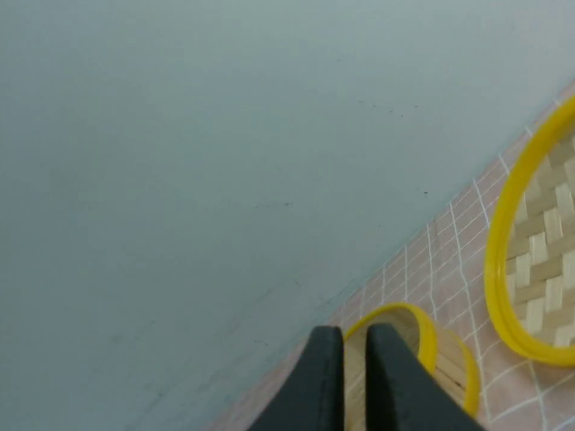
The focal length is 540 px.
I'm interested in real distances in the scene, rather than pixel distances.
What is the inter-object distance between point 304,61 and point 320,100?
2.18 inches

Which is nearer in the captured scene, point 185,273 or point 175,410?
point 185,273

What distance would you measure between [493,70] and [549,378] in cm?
43.7

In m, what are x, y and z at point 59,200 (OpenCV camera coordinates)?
(-0.330, -0.022, 0.823)

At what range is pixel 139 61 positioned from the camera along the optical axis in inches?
28.39

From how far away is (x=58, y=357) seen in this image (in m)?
0.98

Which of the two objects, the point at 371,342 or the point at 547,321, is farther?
the point at 547,321

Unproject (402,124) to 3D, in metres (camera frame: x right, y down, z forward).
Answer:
(0.158, -0.126, 0.738)

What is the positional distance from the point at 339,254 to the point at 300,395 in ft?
2.54

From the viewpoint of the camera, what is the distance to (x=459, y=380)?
446 mm

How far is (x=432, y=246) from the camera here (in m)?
0.72

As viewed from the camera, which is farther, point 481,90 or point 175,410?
point 175,410

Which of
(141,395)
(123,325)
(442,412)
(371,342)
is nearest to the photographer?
(442,412)

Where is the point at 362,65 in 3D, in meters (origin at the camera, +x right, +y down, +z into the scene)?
(0.097, -0.195, 0.705)

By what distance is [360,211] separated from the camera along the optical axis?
0.81 metres

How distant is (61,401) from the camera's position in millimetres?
1037

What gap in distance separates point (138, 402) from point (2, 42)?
0.65 meters

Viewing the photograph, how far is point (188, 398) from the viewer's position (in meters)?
1.01

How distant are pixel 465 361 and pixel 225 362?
58.9 centimetres

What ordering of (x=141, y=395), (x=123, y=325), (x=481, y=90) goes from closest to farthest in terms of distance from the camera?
1. (x=481, y=90)
2. (x=123, y=325)
3. (x=141, y=395)

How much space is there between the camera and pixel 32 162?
0.80 metres

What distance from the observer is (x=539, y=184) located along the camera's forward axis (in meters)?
0.48

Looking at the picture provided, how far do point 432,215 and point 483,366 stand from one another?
0.35 meters
